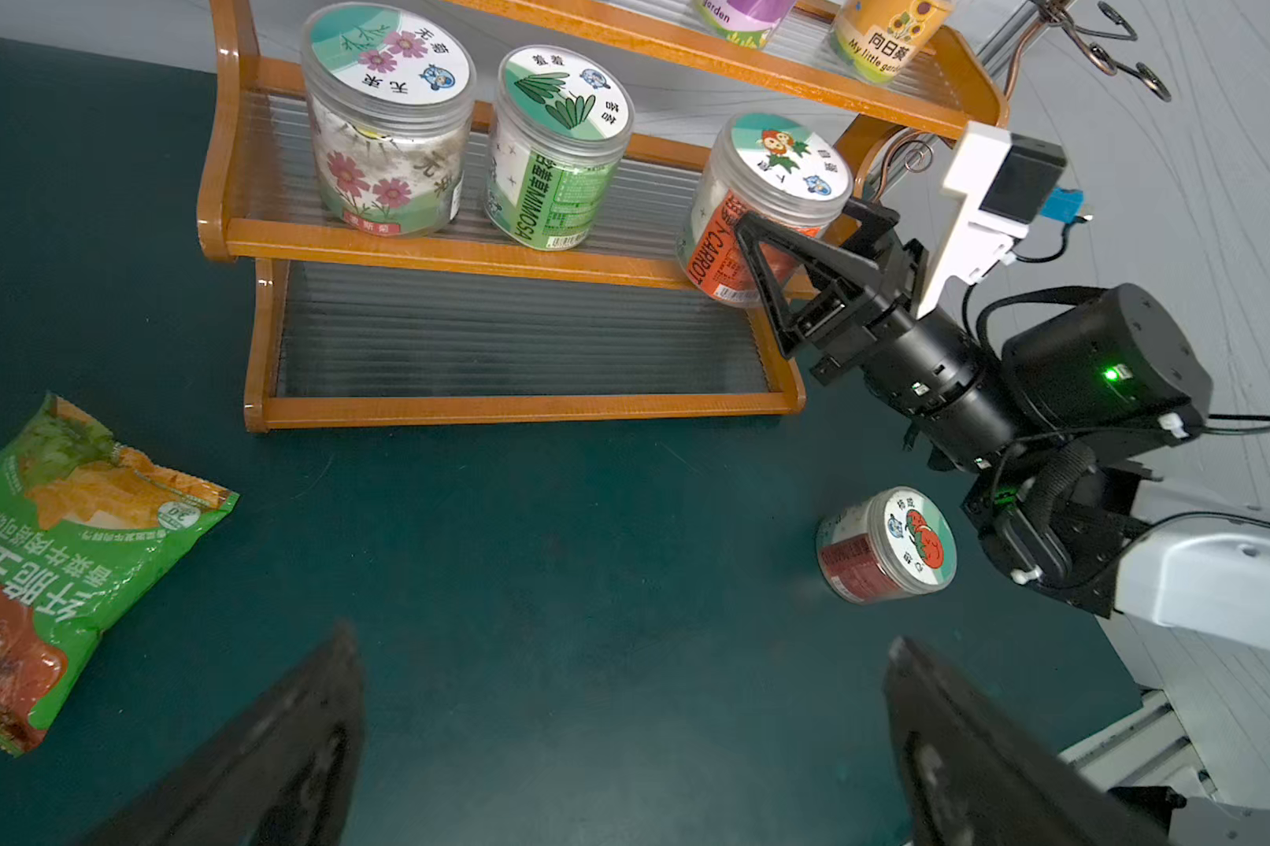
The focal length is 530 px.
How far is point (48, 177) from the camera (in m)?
0.414
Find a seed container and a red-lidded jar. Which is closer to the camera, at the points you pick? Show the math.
Seed container: at (772, 197), depth ≈ 29.1 cm
Red-lidded jar: at (885, 548), depth ≈ 44.5 cm
Comparison: 29.1 < 44.5
Closer: seed container
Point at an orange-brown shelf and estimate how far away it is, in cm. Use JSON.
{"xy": [451, 246], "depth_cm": 33.2}
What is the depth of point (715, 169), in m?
0.311
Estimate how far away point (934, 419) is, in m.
0.295
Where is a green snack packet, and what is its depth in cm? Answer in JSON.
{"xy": [43, 564], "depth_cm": 28.3}
